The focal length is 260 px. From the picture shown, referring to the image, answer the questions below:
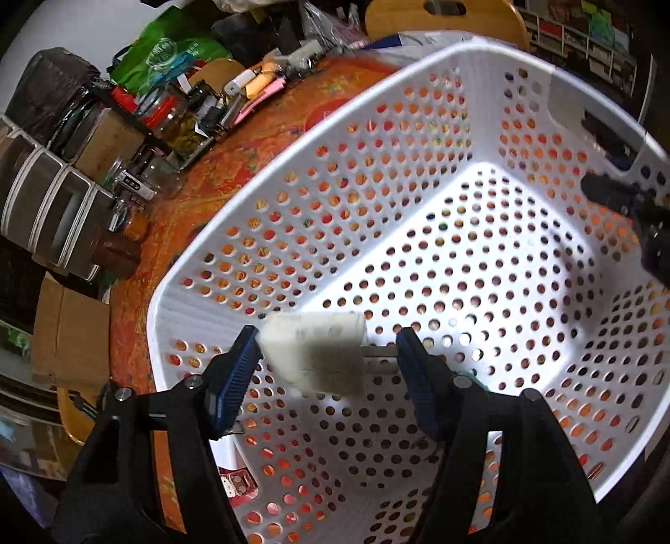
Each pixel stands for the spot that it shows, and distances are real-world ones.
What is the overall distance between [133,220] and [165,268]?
18.5 cm

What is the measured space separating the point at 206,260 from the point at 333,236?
0.302ft

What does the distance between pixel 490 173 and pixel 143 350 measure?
54.2 cm

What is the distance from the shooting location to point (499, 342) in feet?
0.483

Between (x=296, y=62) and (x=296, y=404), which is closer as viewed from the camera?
(x=296, y=404)

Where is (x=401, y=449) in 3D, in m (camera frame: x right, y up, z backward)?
(0.054, -0.138, -0.148)

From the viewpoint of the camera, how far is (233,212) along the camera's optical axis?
0.137 metres

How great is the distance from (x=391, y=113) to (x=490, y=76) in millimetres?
92

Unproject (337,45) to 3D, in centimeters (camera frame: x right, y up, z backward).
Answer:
(2.2, 52.9, -45.7)

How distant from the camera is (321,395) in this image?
192mm

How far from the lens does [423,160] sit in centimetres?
17.9

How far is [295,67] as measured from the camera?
44.2cm

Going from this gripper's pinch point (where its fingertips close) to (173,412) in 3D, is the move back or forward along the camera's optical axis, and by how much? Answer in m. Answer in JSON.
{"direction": "back", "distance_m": 0.075}

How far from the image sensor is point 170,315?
0.142 m

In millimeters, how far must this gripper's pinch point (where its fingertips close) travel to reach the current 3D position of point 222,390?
69

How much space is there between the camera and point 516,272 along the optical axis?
158 millimetres

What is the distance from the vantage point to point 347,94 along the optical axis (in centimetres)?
34.9

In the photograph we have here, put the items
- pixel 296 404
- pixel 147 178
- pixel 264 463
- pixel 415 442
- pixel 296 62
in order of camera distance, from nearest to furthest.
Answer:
pixel 264 463 → pixel 415 442 → pixel 296 404 → pixel 147 178 → pixel 296 62

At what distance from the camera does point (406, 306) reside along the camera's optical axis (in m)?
0.188

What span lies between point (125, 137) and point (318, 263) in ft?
3.149

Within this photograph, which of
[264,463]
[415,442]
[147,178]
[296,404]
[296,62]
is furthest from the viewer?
[296,62]

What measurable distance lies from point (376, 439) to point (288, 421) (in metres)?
0.069

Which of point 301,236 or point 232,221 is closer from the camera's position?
point 232,221

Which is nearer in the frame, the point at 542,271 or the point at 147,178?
the point at 542,271

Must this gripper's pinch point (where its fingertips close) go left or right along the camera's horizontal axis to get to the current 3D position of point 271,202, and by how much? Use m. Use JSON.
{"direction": "left", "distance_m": 0.033}

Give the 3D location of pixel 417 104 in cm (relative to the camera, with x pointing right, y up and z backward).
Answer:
(5.9, 10.5, -14.0)

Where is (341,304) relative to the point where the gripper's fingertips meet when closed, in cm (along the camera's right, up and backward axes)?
(1.1, 0.0, -8.4)
